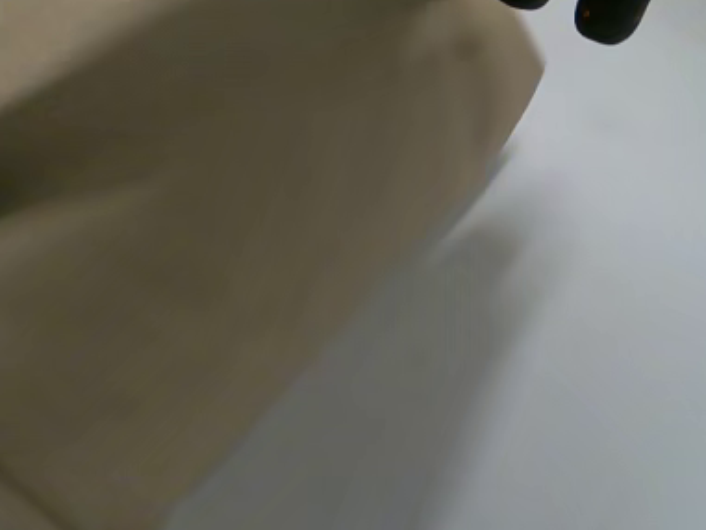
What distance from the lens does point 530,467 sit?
0.161m

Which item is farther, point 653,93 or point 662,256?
point 653,93

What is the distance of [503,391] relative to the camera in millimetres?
173

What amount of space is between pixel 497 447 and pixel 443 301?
4.0cm

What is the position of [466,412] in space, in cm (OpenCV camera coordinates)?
(2.5, 3.2, 16.5)

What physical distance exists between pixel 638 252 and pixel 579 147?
2.21 inches

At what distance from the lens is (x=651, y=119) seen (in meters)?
0.320

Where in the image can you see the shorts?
[180,191]

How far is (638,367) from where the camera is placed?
19.6 cm

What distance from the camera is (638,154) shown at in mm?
288

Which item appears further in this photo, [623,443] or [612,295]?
[612,295]

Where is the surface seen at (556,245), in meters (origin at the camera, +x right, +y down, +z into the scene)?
(0.061, -0.006, 0.223)

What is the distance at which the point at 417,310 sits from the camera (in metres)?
0.182

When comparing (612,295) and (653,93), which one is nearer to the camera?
(612,295)

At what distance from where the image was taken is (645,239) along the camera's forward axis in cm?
24.4

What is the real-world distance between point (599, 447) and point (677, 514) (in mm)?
20

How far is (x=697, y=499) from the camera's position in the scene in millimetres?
171

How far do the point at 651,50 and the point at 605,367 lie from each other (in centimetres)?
26.0
